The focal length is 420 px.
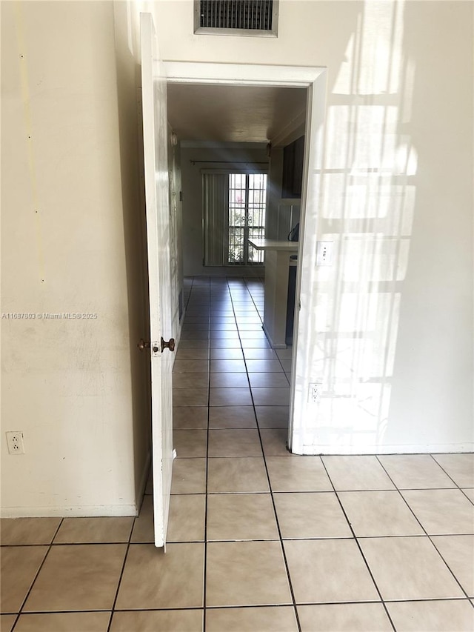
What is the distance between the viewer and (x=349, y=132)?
2.05m

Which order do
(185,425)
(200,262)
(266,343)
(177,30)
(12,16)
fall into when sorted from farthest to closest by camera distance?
(200,262)
(266,343)
(185,425)
(177,30)
(12,16)

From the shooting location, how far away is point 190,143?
22.3 feet

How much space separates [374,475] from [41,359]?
5.92 ft

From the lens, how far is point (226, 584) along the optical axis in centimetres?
162

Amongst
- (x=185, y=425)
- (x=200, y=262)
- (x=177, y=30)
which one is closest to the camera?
(x=177, y=30)

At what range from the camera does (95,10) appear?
1.50 meters

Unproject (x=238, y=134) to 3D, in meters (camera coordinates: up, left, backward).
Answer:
(2.22, -0.01, -5.11)

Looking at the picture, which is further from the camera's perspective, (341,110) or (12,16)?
(341,110)

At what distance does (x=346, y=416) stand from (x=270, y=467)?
0.53 m

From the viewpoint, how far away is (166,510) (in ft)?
6.01

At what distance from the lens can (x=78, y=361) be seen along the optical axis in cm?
179

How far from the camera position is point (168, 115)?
151 inches

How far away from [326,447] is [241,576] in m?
0.98

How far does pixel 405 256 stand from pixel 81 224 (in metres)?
1.61

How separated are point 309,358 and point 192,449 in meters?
0.88

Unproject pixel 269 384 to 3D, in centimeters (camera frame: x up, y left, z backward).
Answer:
(-55, -26, -338)

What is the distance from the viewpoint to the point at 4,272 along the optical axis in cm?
167

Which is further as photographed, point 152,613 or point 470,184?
point 470,184

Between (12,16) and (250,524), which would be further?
(250,524)

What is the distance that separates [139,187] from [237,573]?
1733 millimetres

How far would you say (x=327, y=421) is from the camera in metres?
2.42

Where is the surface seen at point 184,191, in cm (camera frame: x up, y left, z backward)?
(227, 97, -762)
